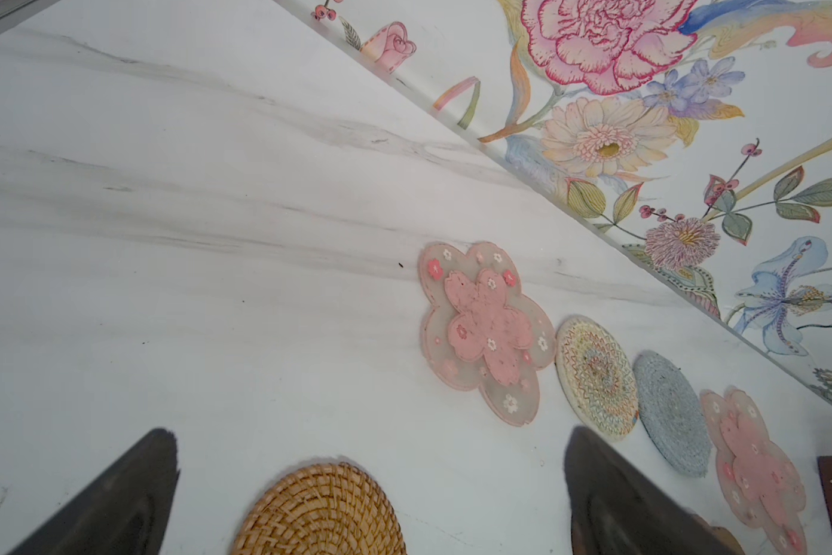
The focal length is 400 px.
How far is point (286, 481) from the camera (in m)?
0.23
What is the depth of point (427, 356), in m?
0.31
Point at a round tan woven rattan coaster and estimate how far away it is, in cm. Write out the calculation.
Pixel: (319, 539)
Opposite edges: (241, 528), (399, 528)
Apparent span = 399 - 241 = 158 px
True span ≈ 9.4 cm
Depth = focal length * true span / apparent span = 400 * 9.4 / 158 = 23.8 cm
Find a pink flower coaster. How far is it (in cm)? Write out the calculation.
Pixel: (486, 332)
Opposite edges: (483, 242), (491, 409)
Apparent span = sqrt((491 - 483)^2 + (409 - 242)^2) = 167 px
True span ≈ 14.4 cm
Depth = focal length * true span / apparent span = 400 * 14.4 / 167 = 34.5 cm
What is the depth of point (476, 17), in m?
0.42
